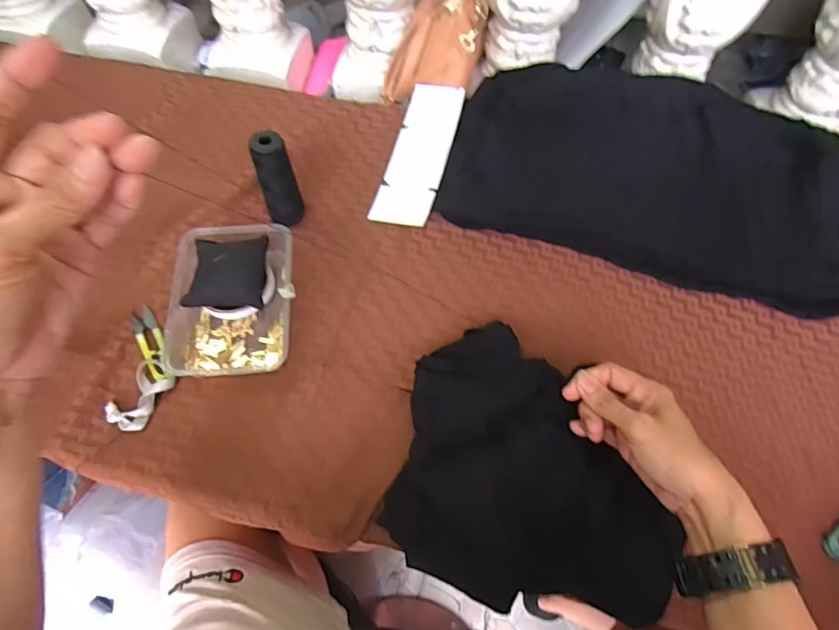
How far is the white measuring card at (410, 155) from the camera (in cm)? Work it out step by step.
Endpoints: (445, 85), (394, 224)
Physical span ≈ 19.3 cm
Span in pixels = √((445 − 394)² + (224 − 85)²) = 148 px
Focal length ≈ 490 px
Distance = focal length × physical span / span in pixels = 490 × 19.3 / 148 = 63.9 cm
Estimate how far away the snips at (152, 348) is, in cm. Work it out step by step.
Endpoints: (142, 306), (168, 378)
Physical span ≈ 8.0 cm
Span in pixels = √((168 − 142)² + (378 − 306)²) = 77 px
Distance = focal length × physical span / span in pixels = 490 × 8.0 / 77 = 50.9 cm
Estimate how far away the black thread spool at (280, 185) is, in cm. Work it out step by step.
Endpoints: (261, 131), (292, 227)
Physical span ≈ 11.4 cm
Span in pixels = √((292 − 261)² + (227 − 131)²) = 101 px
Distance = focal length × physical span / span in pixels = 490 × 11.4 / 101 = 55.3 cm
